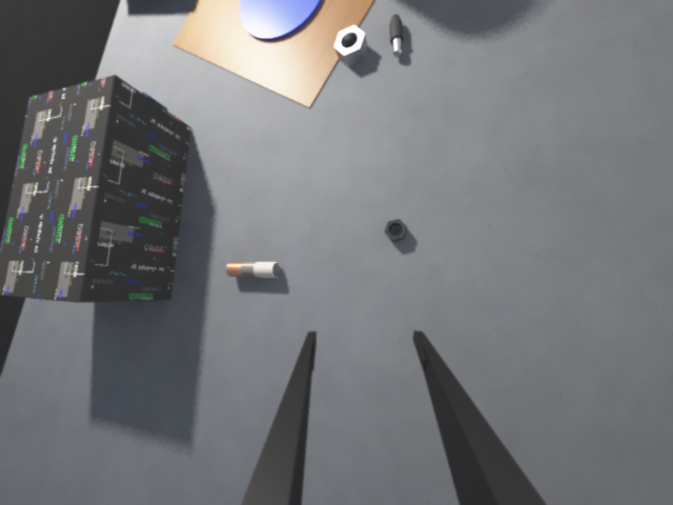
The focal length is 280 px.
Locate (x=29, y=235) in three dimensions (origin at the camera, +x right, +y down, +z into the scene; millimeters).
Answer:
(-272, -15, 251)

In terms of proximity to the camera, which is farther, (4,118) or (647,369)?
(4,118)

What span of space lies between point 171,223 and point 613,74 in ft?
1.31

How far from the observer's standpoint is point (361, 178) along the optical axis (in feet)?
0.83

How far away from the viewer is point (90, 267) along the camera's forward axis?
0.23m

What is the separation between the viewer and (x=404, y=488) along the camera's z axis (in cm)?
21.1

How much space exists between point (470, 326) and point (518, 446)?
83 mm

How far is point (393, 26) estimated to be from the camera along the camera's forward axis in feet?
0.82

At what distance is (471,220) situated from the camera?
0.22 meters

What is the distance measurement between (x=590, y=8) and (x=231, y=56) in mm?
329

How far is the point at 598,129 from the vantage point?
20.3cm

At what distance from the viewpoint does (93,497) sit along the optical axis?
11.74 inches

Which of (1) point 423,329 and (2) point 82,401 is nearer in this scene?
(1) point 423,329

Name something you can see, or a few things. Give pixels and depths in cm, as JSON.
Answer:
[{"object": "box", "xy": [95, 197], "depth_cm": 23.2}, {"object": "battery", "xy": [253, 269], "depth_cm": 25.8}, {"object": "nut", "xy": [392, 224], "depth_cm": 23.4}, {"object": "plug", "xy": [396, 35], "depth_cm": 24.8}]

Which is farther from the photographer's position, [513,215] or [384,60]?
[384,60]

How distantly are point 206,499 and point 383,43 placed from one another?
1.474 feet

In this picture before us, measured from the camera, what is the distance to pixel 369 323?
0.23 m

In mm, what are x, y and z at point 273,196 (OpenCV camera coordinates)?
(-62, -55, 279)
